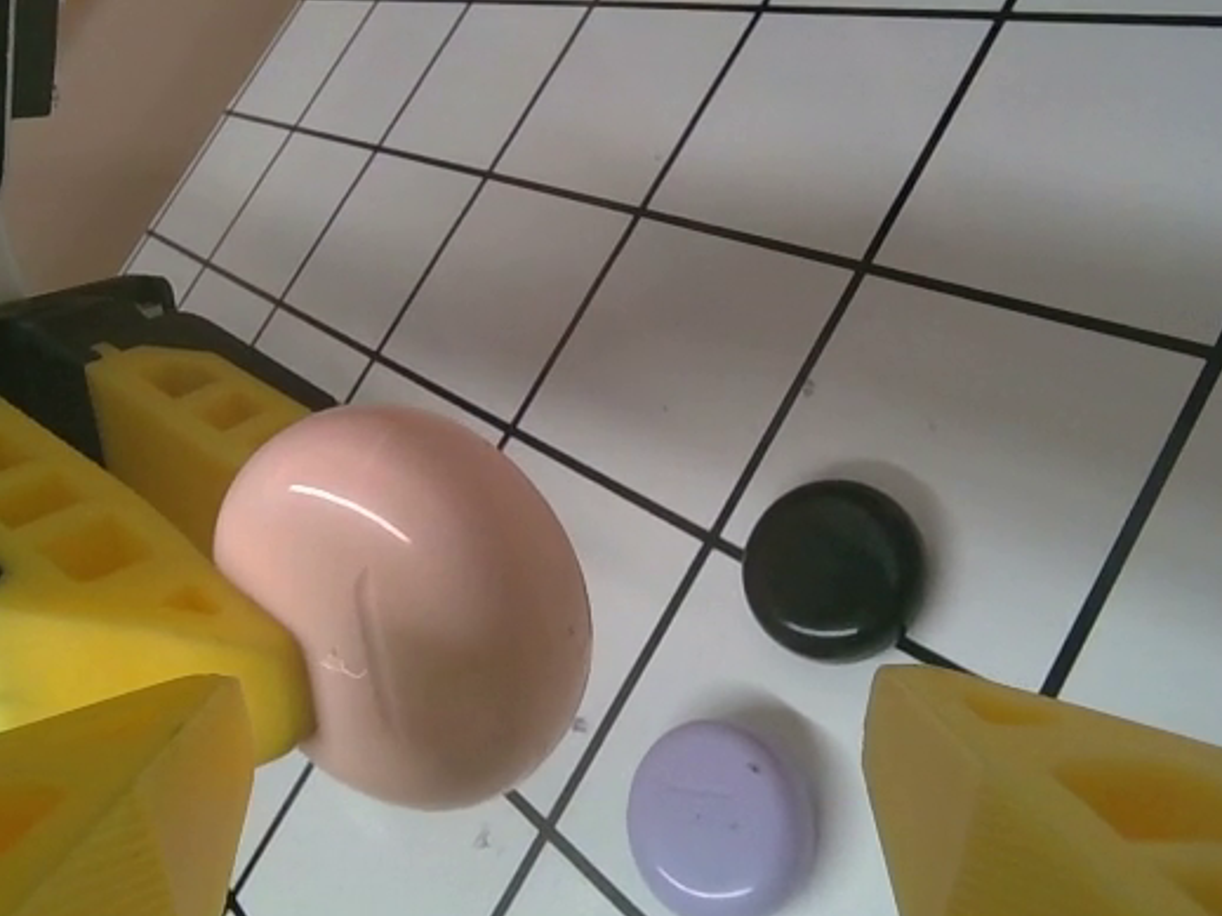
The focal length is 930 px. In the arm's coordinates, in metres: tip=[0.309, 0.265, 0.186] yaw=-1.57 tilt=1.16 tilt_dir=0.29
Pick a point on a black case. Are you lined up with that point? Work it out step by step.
Black case: pixel (837, 566)
Spot straight below the gripper: (979, 885)
Error right in the picture ≈ -0.011 m
Error up in the picture ≈ 0.073 m
Picture right, in the arm's axes = (cos(yaw), sin(yaw)) = (cos(-1.57), sin(-1.57)) = (0.001, -1.000)
Picture up, in the arm's axes = (-sin(yaw), cos(yaw)) = (1.000, 0.001)
Move = error right * picture right + error up * picture up = -0.011 * (0.001, -1.000) + 0.073 * (1.000, 0.001) = (0.073, 0.011) m
Goal = tip + move = (0.309, 0.265) + (0.073, 0.011) = (0.382, 0.276) m
Length of the move = sqrt(0.073^2 + 0.011^2) = 0.074 m
Lined up (within 0.02 m)? 0.074 >= 0.02, so no
